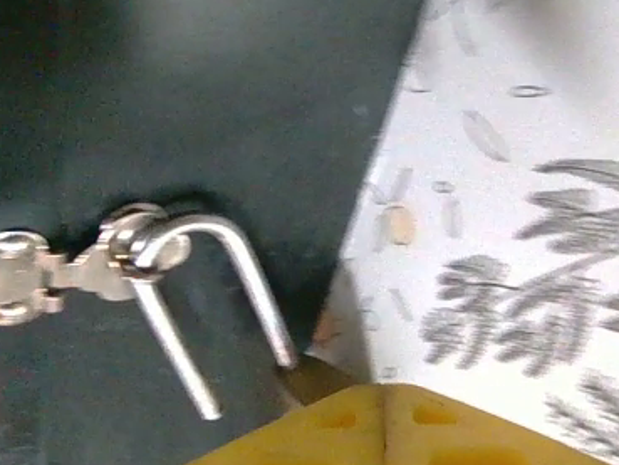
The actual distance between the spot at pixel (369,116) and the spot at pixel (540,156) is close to 4.5 centimeters.
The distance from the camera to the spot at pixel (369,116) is 14.7 centimeters.
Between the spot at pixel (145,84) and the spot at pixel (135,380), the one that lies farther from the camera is the spot at pixel (135,380).
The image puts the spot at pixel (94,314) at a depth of 14.2 centimeters.
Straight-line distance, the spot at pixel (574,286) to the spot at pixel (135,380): 10.3 centimeters.
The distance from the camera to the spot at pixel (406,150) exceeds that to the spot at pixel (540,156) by 3.2 centimeters.
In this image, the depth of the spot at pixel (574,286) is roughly 11.1 centimeters.
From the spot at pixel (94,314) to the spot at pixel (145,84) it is 5.3 centimeters.
